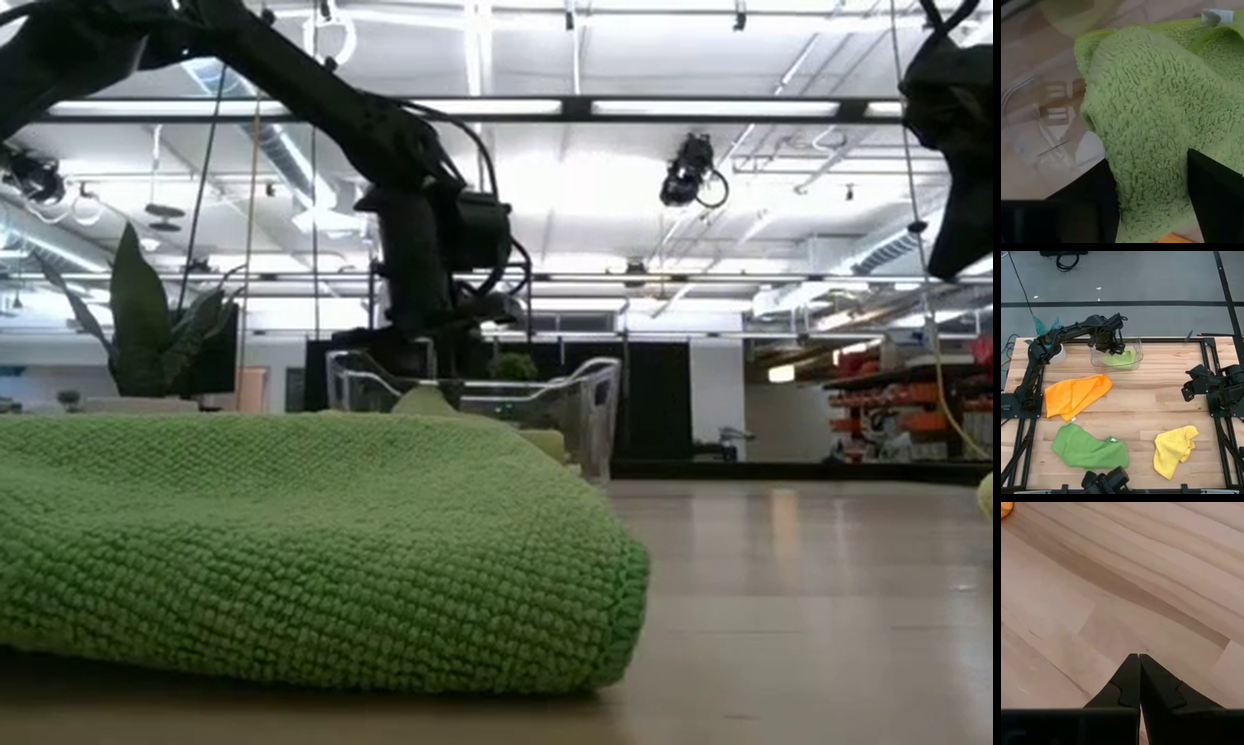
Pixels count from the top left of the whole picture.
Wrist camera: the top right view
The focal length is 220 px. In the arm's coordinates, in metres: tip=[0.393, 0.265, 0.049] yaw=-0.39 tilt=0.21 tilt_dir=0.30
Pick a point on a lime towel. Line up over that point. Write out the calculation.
Lime towel: at (1192, 115)
Going straight down, the gripper lands at: (1159, 161)
Gap right in the image: about 0.018 m
Gap up in the image: about 0.022 m
Image right, in the arm's axes = (cos(yaw), sin(yaw)) = (cos(-0.39), sin(-0.39)) = (0.925, -0.380)
Image up, in the arm's axes = (-sin(yaw), cos(yaw)) = (0.380, 0.925)
Move = gap right * image right + gap up * image up = 0.018 * (0.925, -0.380) + 0.022 * (0.380, 0.925) = (0.025, 0.014) m
New position = tip + move = (0.393, 0.265) + (0.025, 0.014) = (0.418, 0.279) m
Distance to move = sqrt(0.025^2 + 0.014^2) = 0.029 m
Lined up before moving (within 0.02 m)? 0.029 >= 0.02, so no
